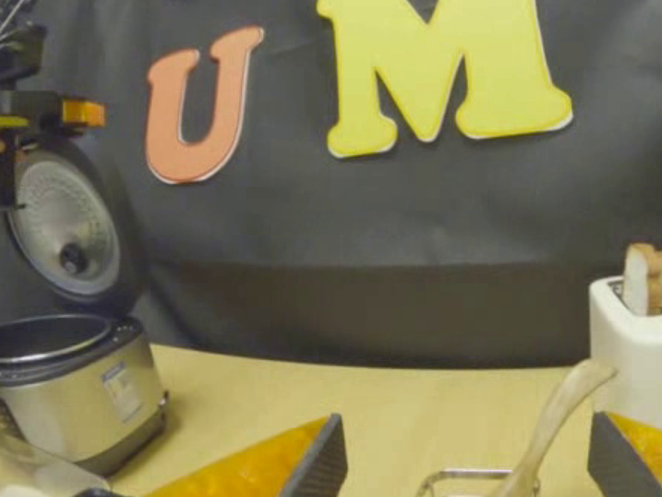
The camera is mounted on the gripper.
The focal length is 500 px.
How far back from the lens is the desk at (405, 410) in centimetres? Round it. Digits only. 56
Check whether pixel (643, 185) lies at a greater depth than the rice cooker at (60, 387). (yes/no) Yes.
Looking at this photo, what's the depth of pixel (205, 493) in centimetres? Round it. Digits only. 10
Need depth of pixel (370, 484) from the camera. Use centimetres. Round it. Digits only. 41
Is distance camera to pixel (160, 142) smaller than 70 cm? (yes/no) No.
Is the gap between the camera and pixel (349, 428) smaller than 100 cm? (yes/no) Yes.
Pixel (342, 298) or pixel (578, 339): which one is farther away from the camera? pixel (342, 298)
